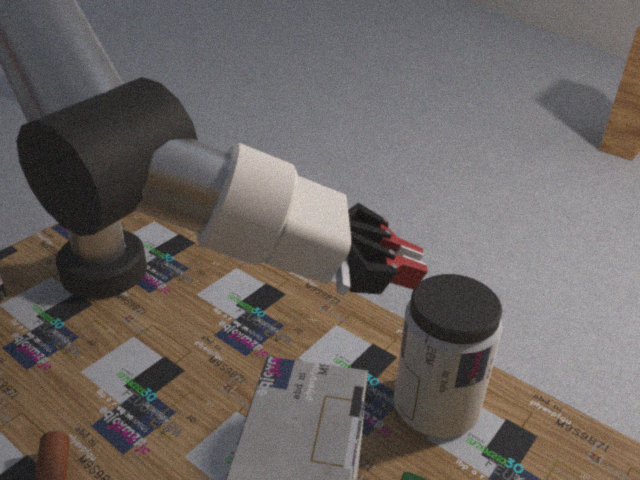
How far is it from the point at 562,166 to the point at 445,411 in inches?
81.84

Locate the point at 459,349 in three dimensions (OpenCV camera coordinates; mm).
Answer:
(113, 89, 521)

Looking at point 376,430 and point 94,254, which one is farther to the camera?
point 94,254

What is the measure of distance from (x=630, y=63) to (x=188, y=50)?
2.110m

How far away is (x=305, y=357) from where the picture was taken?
669mm

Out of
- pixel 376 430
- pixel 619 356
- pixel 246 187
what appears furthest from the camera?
pixel 619 356

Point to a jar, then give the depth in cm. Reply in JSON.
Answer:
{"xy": [447, 354], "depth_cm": 52.3}

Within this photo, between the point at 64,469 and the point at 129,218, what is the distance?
40.1cm

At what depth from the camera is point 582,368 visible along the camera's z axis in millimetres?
1597

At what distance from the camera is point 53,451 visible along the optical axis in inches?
21.30

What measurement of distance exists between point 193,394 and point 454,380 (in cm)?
25.4

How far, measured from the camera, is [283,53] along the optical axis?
10.961ft

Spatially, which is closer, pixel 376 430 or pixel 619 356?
pixel 376 430

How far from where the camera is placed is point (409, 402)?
58.0 cm

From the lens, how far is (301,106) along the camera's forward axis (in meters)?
2.815

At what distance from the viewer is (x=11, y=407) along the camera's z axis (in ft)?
1.996

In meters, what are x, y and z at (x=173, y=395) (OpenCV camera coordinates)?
(-0.143, 0.151, 0.624)

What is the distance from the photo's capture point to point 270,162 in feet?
1.383
